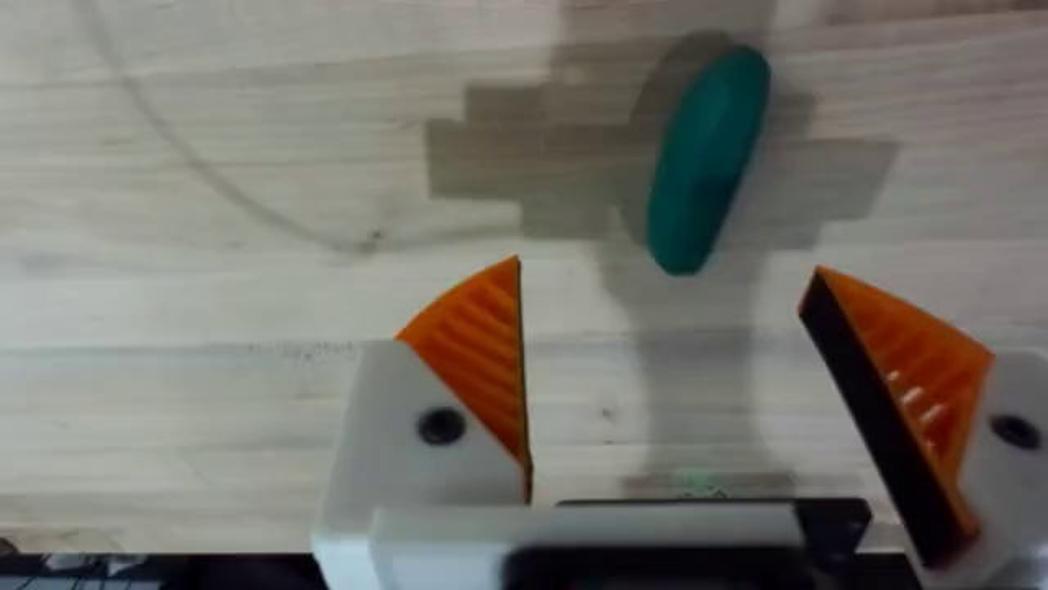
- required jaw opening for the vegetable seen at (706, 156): 1.2 inches
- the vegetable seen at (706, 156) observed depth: 8.0 inches
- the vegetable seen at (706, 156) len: 3.2 inches
